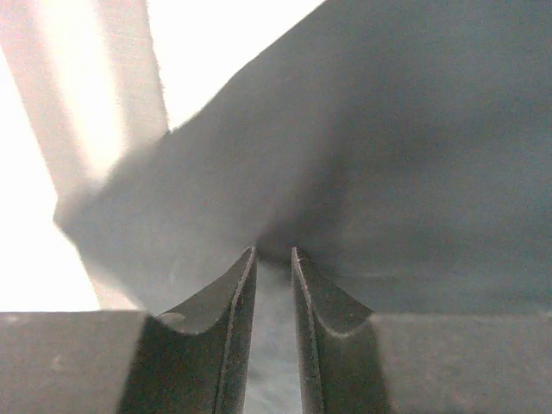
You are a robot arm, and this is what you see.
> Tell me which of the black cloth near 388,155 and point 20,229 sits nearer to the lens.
Going with the black cloth near 388,155.
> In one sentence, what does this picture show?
It shows a close-up, blurry view of dark grey, fabric-like material in front of a two-fingered gripper, against a bright background.
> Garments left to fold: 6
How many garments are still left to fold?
6 garments
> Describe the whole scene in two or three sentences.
A large, dark grey piece of what looks like fabric fills much of the view and is blurred. Behind it at the upper left are a very bright white area and a pale beige strip. Two dark gripper fingers reach in from the bottom edge, with a narrow gap between their tips.
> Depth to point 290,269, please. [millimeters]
Depth: 160 mm.
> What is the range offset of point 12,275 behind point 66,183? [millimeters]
106 mm.
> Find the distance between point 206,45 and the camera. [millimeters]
The camera is 122 mm from point 206,45.
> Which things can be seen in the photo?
Dark grey fabric-like material, two dark gripper fingers, a pale beige strip and a bright white background.
